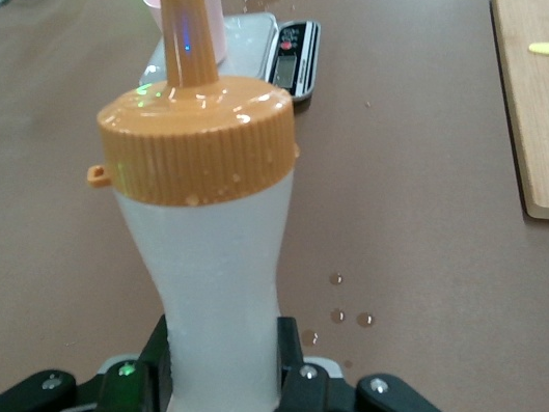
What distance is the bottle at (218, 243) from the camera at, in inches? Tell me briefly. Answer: Approximately 4.3 inches.
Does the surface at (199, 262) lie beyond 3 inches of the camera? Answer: yes
